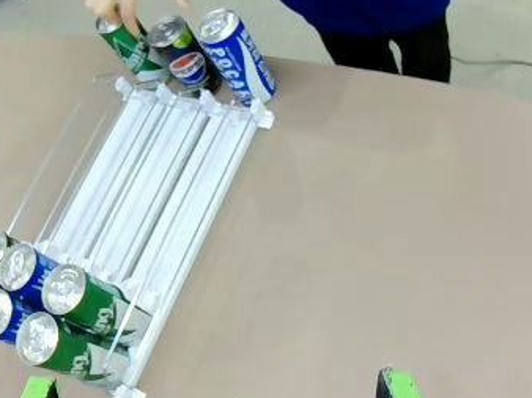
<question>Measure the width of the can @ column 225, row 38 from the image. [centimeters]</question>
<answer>Roughly 5.0 centimeters</answer>
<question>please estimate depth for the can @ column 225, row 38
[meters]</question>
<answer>Roughly 0.615 meters</answer>
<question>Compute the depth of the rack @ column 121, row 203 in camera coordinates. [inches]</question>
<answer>Roughly 28.5 inches</answer>
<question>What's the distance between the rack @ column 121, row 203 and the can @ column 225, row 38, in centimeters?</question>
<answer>Roughly 25.1 centimeters</answer>
